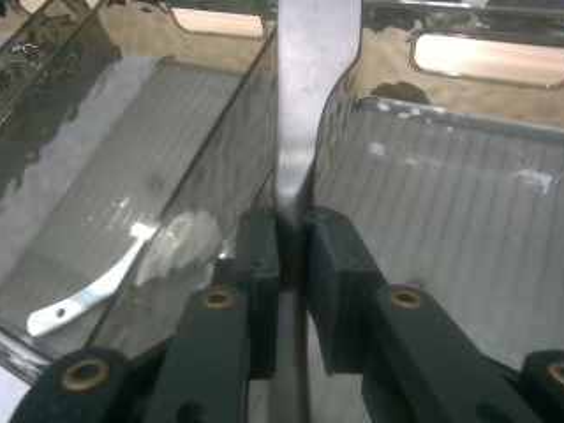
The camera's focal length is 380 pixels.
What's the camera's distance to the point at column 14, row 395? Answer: Seen from the camera, the point at column 14, row 395 lies at a depth of 22.2 centimeters.
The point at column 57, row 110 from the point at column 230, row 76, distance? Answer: The vector from the point at column 57, row 110 to the point at column 230, row 76 has a length of 13.7 centimeters.
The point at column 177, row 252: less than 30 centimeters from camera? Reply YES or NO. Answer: YES
